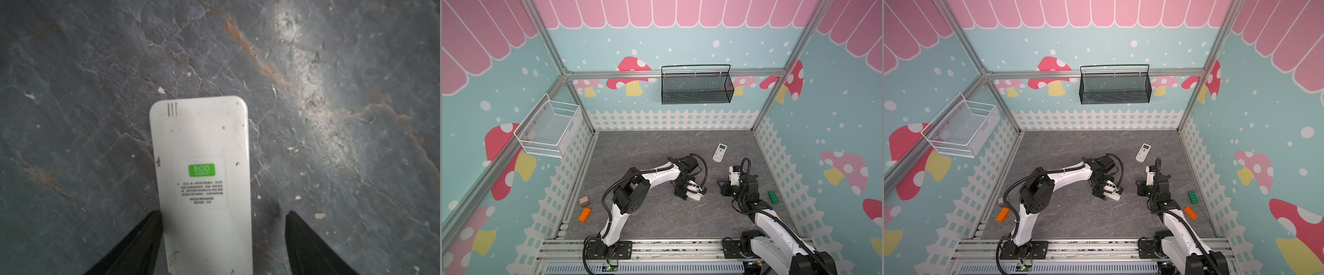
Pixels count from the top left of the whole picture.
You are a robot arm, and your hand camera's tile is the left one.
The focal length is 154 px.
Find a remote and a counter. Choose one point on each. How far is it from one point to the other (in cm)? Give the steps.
Remote: at (202, 166), depth ~ 8.9 cm
Counter: at (333, 71), depth ~ 9.1 cm
Difference in the image plane ~ 9.3 cm
Depth difference = 9.1 - 8.9 = 0.2 cm
Total distance = sqrt(difference in the image plane**2 + depth difference**2) = sqrt(9.3**2 + 0.2**2) = 9.3 cm
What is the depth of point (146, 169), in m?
0.108
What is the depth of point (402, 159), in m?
0.095
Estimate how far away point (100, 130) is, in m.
0.107
